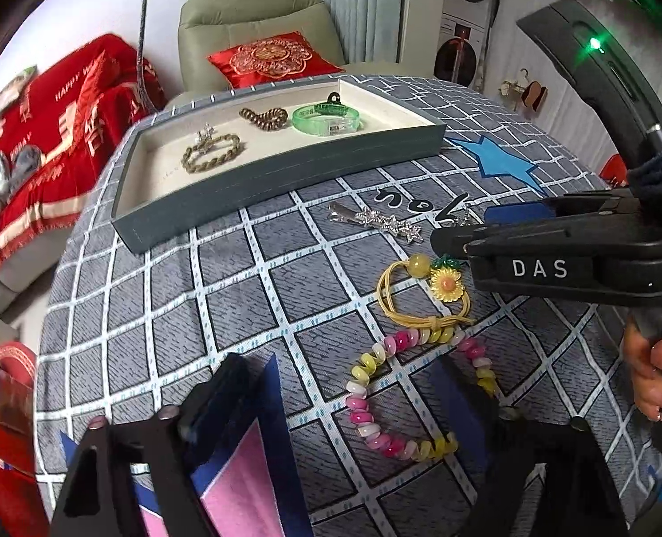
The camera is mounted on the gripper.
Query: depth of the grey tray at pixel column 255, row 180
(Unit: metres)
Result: Around 0.178m.
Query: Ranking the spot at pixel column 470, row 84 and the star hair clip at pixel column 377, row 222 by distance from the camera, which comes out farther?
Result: The spot at pixel column 470, row 84.
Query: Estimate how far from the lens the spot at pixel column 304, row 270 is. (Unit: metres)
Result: Around 0.153m.
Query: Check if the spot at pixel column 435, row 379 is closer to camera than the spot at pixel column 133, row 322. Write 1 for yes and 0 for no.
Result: 1
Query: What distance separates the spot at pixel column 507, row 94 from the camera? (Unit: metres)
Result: Around 1.522m.
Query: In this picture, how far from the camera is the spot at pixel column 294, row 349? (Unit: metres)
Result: Around 0.124m.
